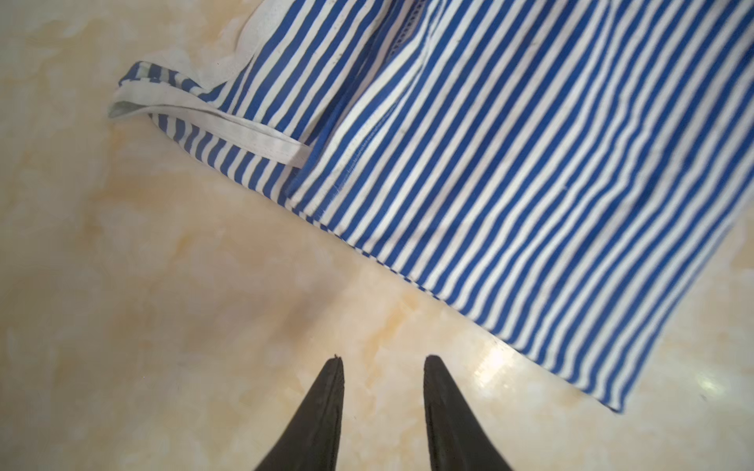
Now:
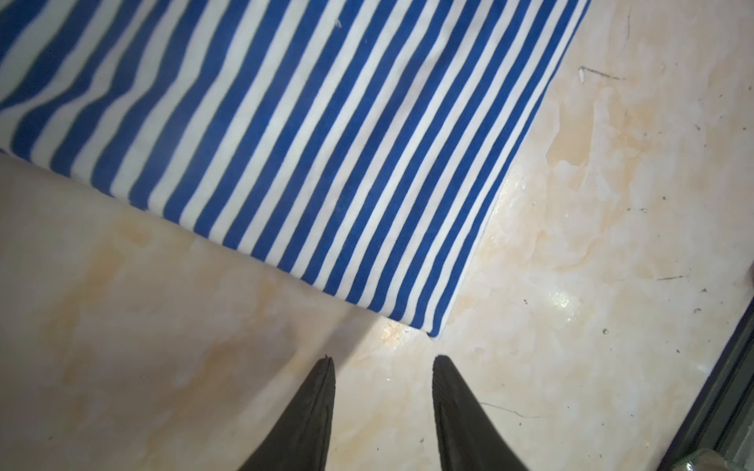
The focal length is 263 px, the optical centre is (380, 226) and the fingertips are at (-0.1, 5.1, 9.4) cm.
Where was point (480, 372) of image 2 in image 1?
[649, 454]
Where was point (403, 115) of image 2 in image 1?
[601, 241]
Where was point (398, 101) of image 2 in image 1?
[598, 231]
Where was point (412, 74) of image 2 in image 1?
[612, 212]
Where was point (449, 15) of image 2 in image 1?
[644, 170]
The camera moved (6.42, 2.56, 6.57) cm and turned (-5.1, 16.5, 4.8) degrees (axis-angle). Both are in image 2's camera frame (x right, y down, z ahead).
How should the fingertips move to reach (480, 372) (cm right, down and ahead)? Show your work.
Match in image 1: (649, 454)
Lens distortion: small
Without the rotation = (649, 454) rotated by (5.1, -16.5, -4.8) degrees = (529, 362)
Shift in x = 529 - 480 = 49 px
Pixels from centre = 529 - 380 = 149 px
Depth = (focal length · move right - pixels from centre · move ahead) / shift = (263 · 6.42 - 149 · 6.57) / 49 = (1688.46 - 978.93) / 49 = 709.53 / 49 = 14.5 cm
Right of the camera ≈ 5.5 cm
Down from the camera ≈ 7.5 cm
From the fingertips = (right, down, depth) - fingertips = (5.5, 7.5, 14.5) - (-0.1, 5.1, 9.4) = (5.6, 2.4, 5.1) cm
Between the fingers? no
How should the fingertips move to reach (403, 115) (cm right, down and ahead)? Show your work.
Match in image 1: (601, 241)
Lens distortion: small
Without the rotation = (601, 241) rotated by (5.1, -16.5, -4.8) degrees = (494, 204)
Shift in x = 494 - 403 = 91 px
Pixels from centre = 494 - 380 = 114 px
Depth = (focal length · move right - pixels from centre · move ahead) / shift = (263 · 6.42 - 114 · 6.57) / 91 = (1688.46 - 748.98) / 91 = 939.48 / 91 = 10.3 cm
Right of the camera ≈ 0.9 cm
Down from the camera ≈ -4.0 cm
From the fingertips = (right, down, depth) - fingertips = (0.9, -4.0, 10.3) - (-0.1, 5.1, 9.4) = (1.0, -9.1, 0.9) cm
Between the fingers? no
